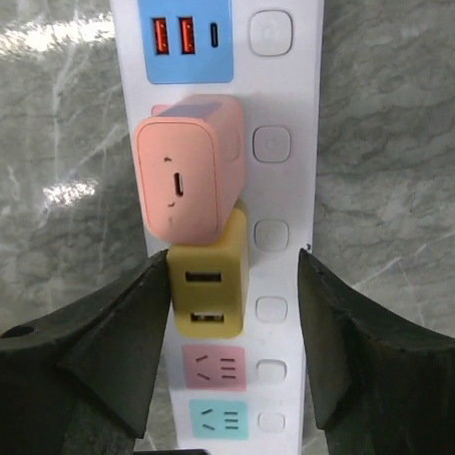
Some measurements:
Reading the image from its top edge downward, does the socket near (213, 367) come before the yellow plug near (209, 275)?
No

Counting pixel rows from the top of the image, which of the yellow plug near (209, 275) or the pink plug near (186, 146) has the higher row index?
The yellow plug

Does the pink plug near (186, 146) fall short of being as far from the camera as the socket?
Yes

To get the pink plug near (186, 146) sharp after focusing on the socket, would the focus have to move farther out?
No

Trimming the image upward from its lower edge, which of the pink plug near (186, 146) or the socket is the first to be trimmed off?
The socket

